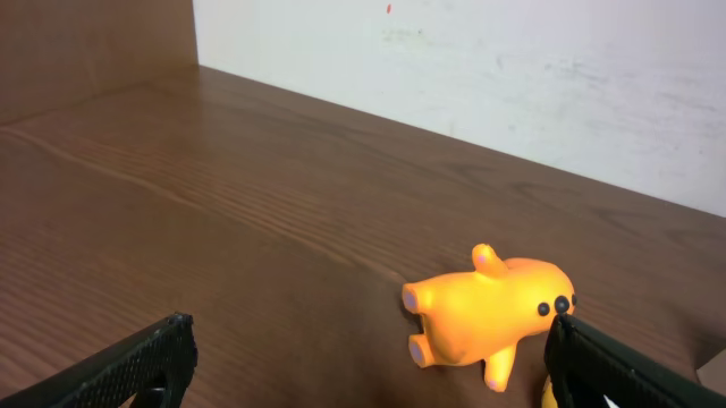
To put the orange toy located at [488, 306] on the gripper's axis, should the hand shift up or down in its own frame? For pointing at the orange toy located at [488, 306], the required vertical shift in the end effector's frame is down.
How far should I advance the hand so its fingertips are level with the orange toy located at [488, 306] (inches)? Something like 4.7 inches.
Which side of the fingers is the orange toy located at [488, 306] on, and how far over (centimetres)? Roughly 8.2 centimetres to the right for the orange toy located at [488, 306].
